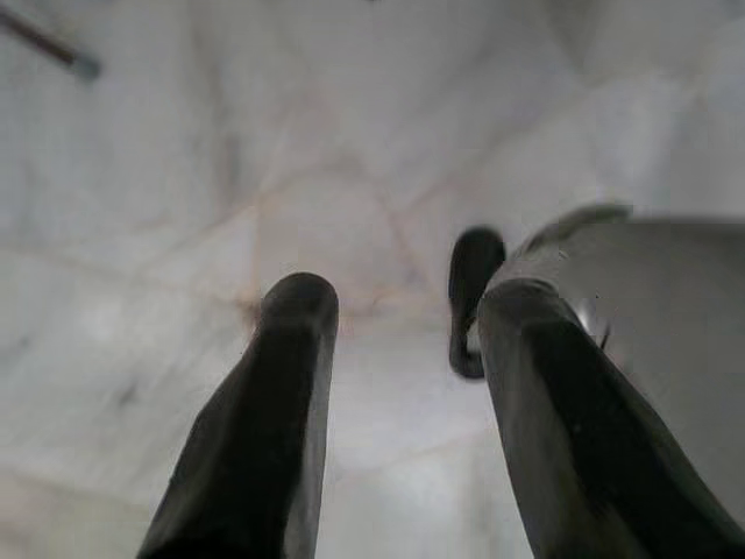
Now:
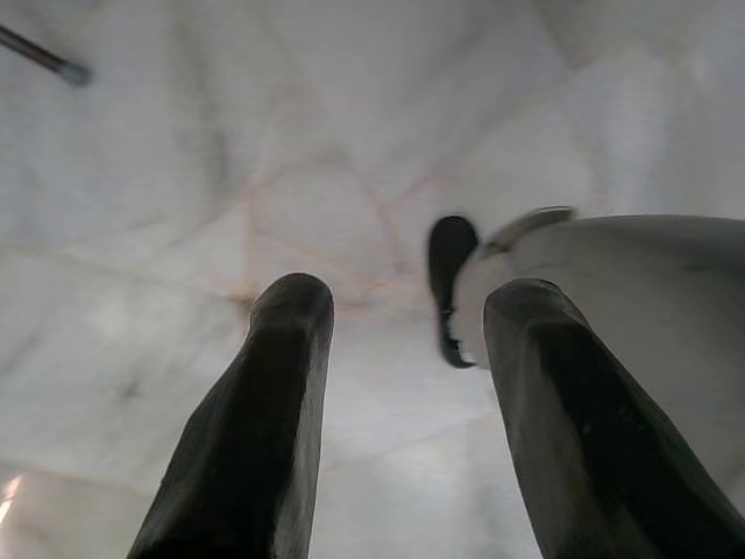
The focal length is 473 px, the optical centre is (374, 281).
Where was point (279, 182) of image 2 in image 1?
[289, 187]
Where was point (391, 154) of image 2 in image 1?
[403, 163]
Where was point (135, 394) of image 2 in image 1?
[132, 400]
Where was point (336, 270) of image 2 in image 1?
[344, 278]
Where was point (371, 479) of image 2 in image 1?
[373, 492]
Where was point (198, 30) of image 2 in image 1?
[212, 32]
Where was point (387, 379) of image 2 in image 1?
[392, 389]
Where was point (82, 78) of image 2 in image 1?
[91, 73]
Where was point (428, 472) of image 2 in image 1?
[432, 485]
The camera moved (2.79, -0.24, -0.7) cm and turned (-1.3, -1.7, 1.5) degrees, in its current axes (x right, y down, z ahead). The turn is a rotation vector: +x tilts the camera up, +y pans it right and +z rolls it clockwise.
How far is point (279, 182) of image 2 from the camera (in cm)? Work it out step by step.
Match in image 1: (289, 187)
Lens distortion: small
Corrected for the turn = (289, 187) rotated by (1.3, 1.7, -1.5) degrees = (300, 178)
Disparity in x = 300 - 279 = 21 px
Pixels from centre = 300 - 374 = -74 px
Depth = (focal length * move right - pixels from centre * move ahead) / disparity = (473 * 2.79 - (-74) * (-0.7)) / 21 = (1319.67 - 51.8) / 21 = 1267.87 / 21 = 60.4 cm
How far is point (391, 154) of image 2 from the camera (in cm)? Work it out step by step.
Match in image 1: (403, 163)
Lens distortion: small
Corrected for the turn = (403, 163) rotated by (1.3, 1.7, -1.5) degrees = (414, 150)
Disparity in x = 414 - 391 = 23 px
Pixels from centre = 414 - 374 = 40 px
Depth = (focal length * move right - pixels from centre * move ahead) / disparity = (473 * 2.79 - 40 * (-0.7)) / 23 = (1319.67 - (-28)) / 23 = 1347.67 / 23 = 58.6 cm
